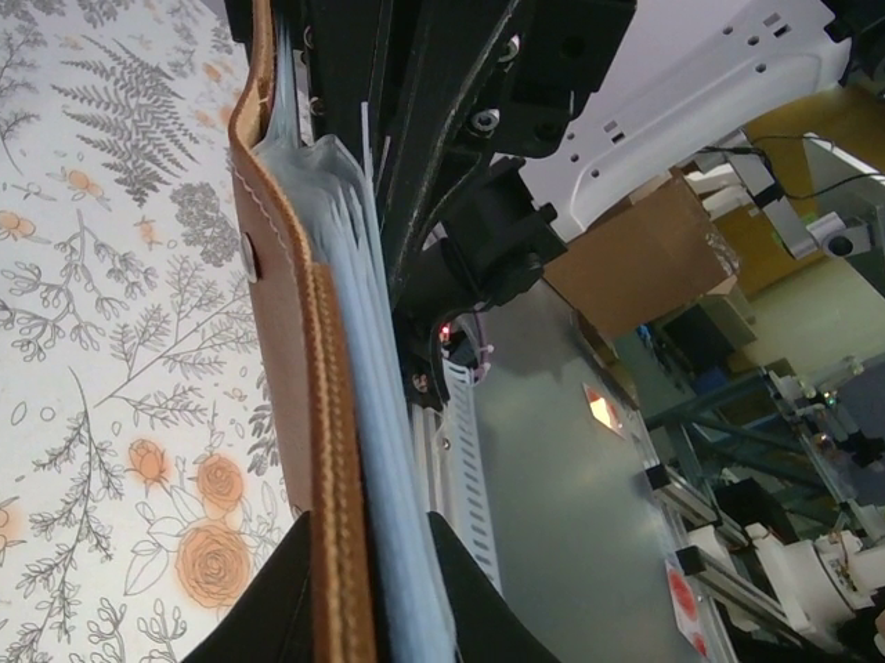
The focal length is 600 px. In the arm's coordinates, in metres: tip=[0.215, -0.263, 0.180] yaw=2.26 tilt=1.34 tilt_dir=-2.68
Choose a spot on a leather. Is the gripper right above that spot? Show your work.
Leather: pixel (346, 601)
Where the gripper would land: below the picture
Gap right in the picture: about -0.024 m
Gap up in the picture: about -0.021 m (as if seen from straight overhead; perspective puts the point's pixel above the landing spot)
Picture right, in the arm's axes = (cos(yaw), sin(yaw)) = (cos(2.26), sin(2.26)) = (-0.636, 0.772)
Picture up, in the arm's axes = (-sin(yaw), cos(yaw)) = (-0.772, -0.636)
Move = gap right * picture right + gap up * picture up = -0.024 * (-0.636, 0.772) + (-0.021) * (-0.772, -0.636) = (0.031, -0.005) m
New position = tip + move = (0.215, -0.263) + (0.031, -0.005) = (0.246, -0.268) m
Length of the move = sqrt(0.031^2 + (-0.005)^2) = 0.031 m
Lined up (within 0.02 m)? 0.031 >= 0.02, so no
